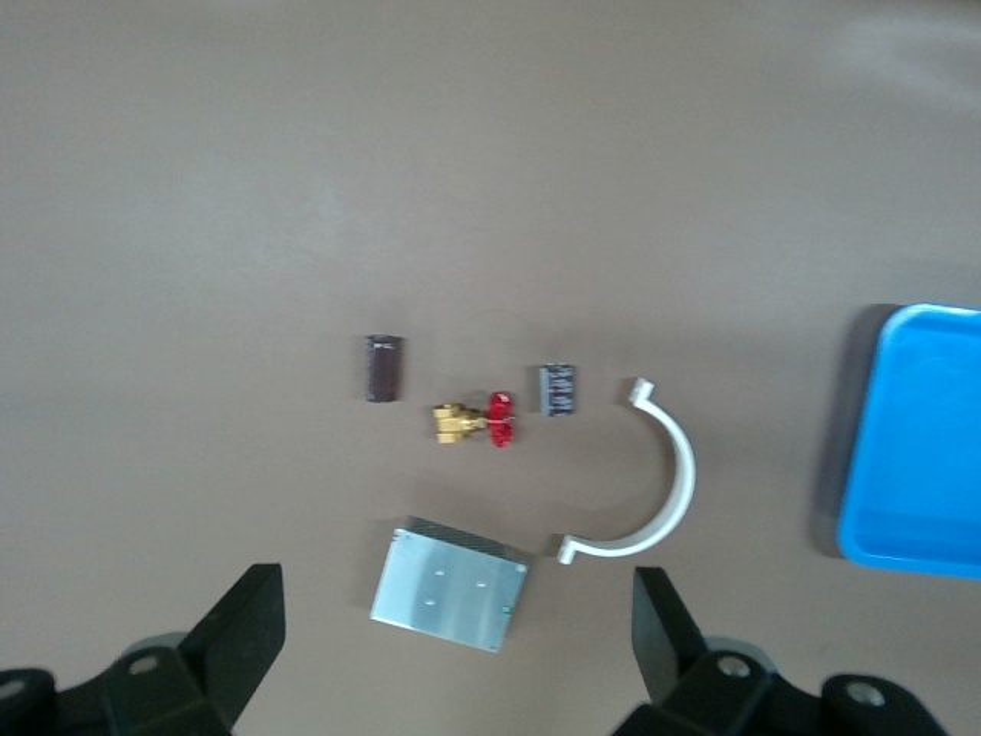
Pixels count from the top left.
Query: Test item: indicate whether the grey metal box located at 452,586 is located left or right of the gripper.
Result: left
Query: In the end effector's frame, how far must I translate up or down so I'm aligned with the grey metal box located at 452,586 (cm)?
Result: 17.8 down
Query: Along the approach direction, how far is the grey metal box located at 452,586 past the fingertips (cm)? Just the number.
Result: 39.5
